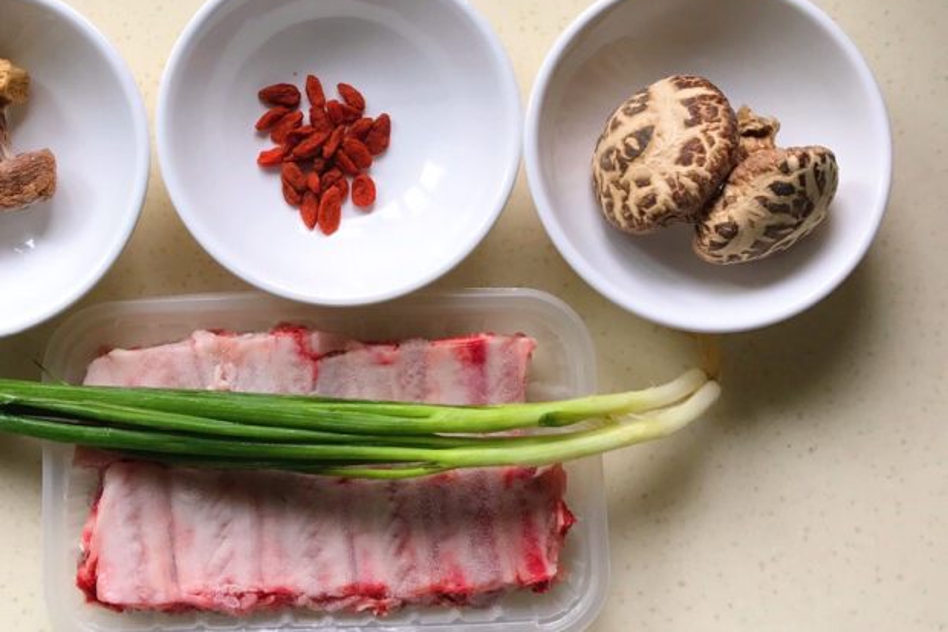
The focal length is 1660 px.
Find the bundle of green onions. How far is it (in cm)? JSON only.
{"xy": [298, 421], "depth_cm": 51.1}
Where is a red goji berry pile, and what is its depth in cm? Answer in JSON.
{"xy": [321, 149], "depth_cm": 55.3}
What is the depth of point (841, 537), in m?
0.558
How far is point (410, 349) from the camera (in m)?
0.542
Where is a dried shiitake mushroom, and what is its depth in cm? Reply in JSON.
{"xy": [664, 153], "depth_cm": 51.8}
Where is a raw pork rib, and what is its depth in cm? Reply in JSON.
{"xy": [321, 516], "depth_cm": 53.9}
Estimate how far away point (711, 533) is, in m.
0.558
